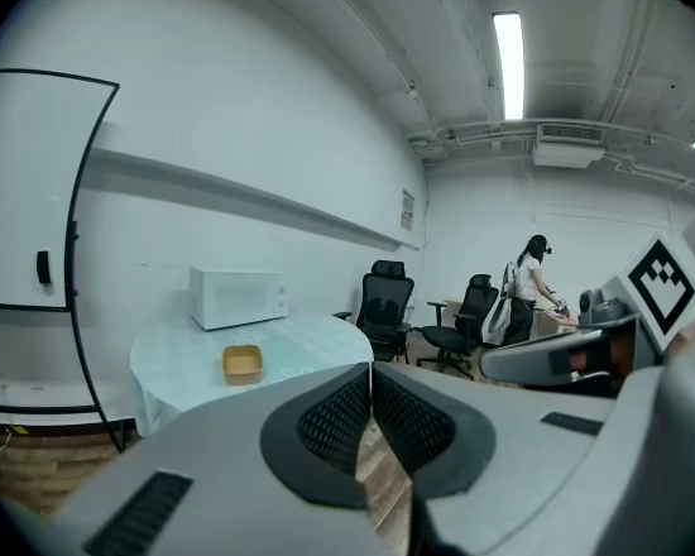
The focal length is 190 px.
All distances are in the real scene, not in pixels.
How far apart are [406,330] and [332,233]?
1064 millimetres

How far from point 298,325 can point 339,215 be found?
993 millimetres

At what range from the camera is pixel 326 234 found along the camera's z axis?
66.35 inches

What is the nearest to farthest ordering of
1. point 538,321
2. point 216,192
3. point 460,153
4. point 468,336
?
1. point 216,192
2. point 468,336
3. point 538,321
4. point 460,153

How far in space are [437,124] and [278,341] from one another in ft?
10.00

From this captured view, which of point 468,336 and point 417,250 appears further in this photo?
point 417,250

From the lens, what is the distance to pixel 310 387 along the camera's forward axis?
0.08m

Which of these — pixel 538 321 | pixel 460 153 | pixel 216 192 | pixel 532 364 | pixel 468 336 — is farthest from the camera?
pixel 460 153

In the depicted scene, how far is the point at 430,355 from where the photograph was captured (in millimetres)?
2131

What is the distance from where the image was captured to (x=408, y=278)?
172.2cm

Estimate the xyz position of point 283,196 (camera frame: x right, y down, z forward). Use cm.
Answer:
(-42.3, -52.7, 116.4)

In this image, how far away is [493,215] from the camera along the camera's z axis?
7.727 feet

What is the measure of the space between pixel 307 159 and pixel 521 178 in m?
3.14

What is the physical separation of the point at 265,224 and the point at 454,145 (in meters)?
3.11

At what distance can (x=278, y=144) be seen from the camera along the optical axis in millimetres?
1063

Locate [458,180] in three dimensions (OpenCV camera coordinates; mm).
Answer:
(1851, -1667, 2685)

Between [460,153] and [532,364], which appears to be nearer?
[532,364]

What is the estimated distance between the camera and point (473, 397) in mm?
62

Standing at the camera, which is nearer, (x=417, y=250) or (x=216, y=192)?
(x=216, y=192)

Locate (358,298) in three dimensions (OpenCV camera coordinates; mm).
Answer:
(120, 238, 2152)

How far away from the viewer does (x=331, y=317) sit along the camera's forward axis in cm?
115.6

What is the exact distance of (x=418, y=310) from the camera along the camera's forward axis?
3.04 meters

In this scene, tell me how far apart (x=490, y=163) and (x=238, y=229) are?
3618 millimetres
